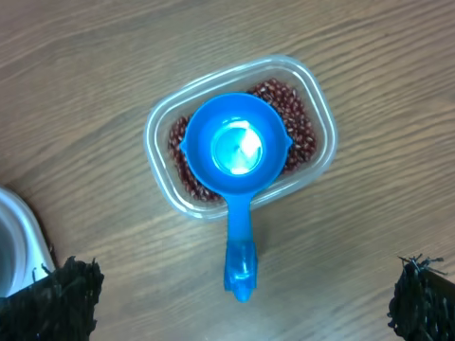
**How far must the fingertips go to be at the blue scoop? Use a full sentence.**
The distance separating the blue scoop from the fingertips is 21 cm.

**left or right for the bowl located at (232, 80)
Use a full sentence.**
The bowl located at (232, 80) lies to the gripper's left.

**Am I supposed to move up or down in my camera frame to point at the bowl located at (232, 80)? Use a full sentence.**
To point straight at the bowl located at (232, 80), the robot's hand shifts in its camera picture up.

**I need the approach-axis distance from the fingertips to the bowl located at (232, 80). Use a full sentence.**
Projected onto the approach axis, the distance from the fingertips to the bowl located at (232, 80) comes to 20 cm.

